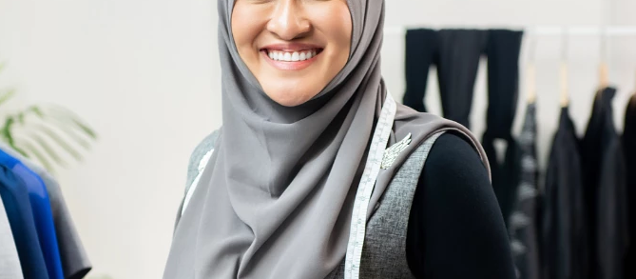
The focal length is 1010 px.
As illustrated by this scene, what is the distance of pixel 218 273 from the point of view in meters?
1.22

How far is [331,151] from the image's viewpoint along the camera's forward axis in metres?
1.19

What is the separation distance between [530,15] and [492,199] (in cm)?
196

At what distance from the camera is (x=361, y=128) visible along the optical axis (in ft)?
3.86

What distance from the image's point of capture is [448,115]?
8.94 feet

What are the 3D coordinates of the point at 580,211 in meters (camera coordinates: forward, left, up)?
(2.63, -0.67, -0.18)

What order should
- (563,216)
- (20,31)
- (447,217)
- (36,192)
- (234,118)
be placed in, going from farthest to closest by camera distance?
(20,31), (563,216), (36,192), (234,118), (447,217)

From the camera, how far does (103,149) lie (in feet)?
10.4

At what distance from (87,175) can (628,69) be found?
1.67m

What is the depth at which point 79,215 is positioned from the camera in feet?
10.4

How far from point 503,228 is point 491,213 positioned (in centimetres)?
2

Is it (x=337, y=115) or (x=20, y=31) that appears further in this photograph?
(x=20, y=31)

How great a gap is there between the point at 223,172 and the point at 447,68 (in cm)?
150

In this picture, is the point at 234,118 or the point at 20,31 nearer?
the point at 234,118

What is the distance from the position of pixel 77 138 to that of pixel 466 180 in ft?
6.92

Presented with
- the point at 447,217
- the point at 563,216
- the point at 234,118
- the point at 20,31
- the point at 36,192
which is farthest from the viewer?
the point at 20,31

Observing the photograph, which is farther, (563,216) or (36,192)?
(563,216)

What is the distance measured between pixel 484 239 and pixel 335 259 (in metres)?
0.17

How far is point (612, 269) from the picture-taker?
8.58 ft

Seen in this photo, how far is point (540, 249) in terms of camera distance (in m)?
2.65

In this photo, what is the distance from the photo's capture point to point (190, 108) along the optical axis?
10.6 ft

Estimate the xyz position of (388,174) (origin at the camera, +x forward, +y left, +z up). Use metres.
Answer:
(1.13, -0.08, -0.04)

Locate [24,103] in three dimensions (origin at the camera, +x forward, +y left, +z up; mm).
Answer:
(3075, 914, 113)
